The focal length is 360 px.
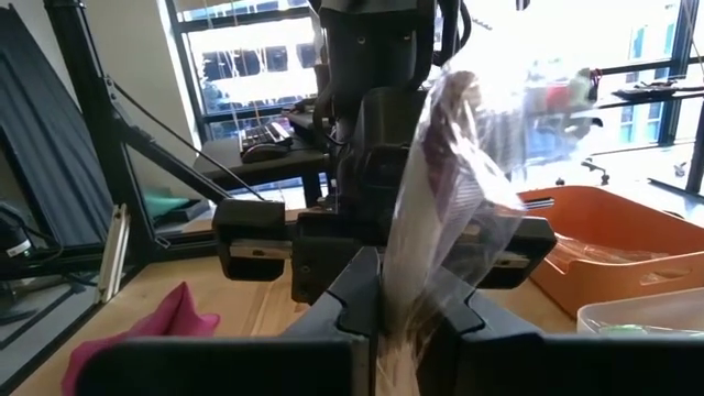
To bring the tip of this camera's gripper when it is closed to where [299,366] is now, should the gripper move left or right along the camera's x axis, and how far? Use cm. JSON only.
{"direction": "left", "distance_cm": 1.6}

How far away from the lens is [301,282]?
180mm

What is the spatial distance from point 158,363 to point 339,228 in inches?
6.05

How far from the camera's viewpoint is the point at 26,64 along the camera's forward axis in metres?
2.313

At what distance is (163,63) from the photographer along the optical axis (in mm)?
3059

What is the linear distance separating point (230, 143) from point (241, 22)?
2.435 metres

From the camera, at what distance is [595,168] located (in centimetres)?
313.5

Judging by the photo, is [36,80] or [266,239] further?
[36,80]

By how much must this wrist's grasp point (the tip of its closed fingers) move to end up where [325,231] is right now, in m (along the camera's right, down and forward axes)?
(-0.028, -0.001, 0.074)

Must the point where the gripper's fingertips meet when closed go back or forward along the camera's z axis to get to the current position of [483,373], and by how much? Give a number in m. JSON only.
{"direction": "back", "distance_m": 0.059}

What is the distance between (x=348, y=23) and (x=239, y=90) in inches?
138.51

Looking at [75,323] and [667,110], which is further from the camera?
[667,110]

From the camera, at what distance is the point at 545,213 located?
49.2 cm

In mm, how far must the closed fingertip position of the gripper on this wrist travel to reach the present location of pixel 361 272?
27

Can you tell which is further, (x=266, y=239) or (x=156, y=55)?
(x=156, y=55)

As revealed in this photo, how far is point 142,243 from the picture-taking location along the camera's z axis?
1.914ft

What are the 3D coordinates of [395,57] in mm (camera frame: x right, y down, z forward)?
(20, -79, 201)

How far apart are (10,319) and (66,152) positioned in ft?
3.679

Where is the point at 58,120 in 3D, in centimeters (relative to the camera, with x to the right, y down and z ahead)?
(-212.2, -53.9, 247.4)

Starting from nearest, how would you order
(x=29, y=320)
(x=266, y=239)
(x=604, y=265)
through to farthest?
(x=266, y=239), (x=604, y=265), (x=29, y=320)

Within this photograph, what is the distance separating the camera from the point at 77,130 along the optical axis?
263.8cm

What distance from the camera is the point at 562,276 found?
35.2 cm

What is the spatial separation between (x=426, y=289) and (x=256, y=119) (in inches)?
142.68

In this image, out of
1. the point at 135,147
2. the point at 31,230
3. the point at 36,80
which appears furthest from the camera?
the point at 36,80

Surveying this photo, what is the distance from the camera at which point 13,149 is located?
2.097 metres

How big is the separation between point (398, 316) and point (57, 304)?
289.0 centimetres

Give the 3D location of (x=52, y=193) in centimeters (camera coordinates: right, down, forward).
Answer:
(-203.4, -2.5, 232.0)
